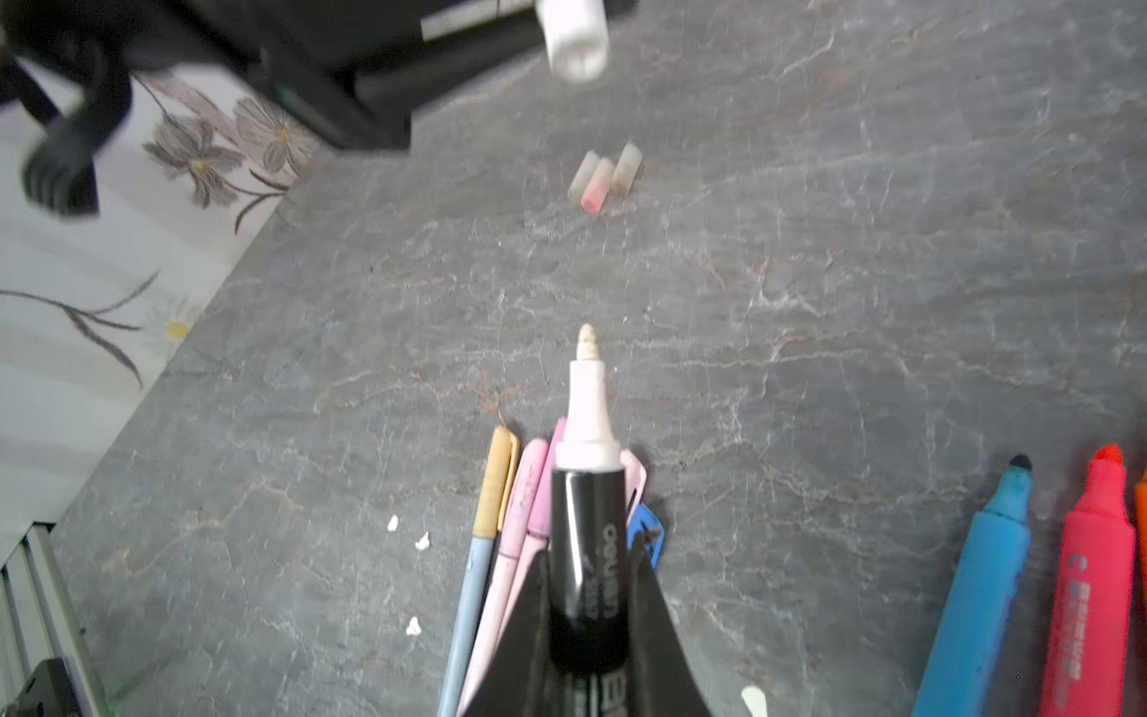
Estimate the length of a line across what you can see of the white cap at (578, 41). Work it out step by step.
Real size ≈ 1.5 cm
Edge pixels: (545, 41), (608, 41)
Size in the image = 608 − 545 = 63 px
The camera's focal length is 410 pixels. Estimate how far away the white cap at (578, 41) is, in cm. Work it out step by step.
Distance = focal length × real size / size in the image = 410 × 1.5 / 63 = 9.8 cm
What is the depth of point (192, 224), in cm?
51.1
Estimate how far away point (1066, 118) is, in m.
0.200
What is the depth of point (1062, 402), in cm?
15.8
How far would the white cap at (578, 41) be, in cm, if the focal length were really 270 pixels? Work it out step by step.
Distance = focal length × real size / size in the image = 270 × 1.5 / 63 = 6.4 cm
